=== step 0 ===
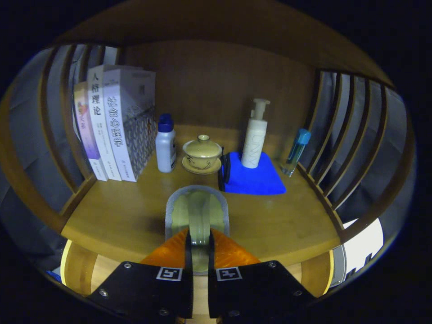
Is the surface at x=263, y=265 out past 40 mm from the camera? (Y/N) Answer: Y
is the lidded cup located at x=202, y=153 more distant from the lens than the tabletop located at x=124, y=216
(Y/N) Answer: Y
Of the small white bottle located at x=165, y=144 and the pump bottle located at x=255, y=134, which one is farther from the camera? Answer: pump bottle
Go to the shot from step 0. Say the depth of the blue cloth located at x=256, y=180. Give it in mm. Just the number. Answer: 300
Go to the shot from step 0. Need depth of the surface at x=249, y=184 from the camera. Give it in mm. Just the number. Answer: 286
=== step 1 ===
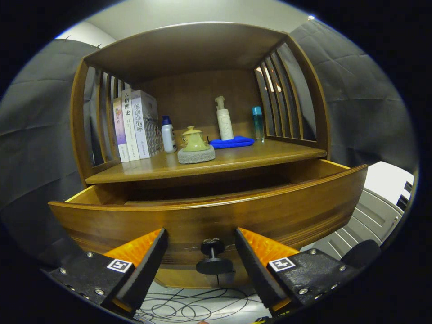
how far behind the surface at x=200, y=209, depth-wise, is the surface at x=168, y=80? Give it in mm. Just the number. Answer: 370
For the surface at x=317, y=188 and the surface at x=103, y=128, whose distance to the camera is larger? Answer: surface at x=103, y=128
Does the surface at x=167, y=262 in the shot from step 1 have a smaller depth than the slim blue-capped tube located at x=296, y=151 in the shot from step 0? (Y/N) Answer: Y
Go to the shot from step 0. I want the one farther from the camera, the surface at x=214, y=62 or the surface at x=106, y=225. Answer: surface at x=214, y=62
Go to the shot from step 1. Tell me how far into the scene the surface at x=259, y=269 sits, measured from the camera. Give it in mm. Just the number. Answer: 66
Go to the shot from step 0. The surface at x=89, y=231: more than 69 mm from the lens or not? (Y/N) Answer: Y
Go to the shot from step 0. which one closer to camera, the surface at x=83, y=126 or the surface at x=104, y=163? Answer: surface at x=83, y=126
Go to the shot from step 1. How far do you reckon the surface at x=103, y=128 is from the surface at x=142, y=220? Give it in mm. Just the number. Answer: 341
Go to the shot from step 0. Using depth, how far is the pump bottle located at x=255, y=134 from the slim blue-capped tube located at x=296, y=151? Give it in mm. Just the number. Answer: 124
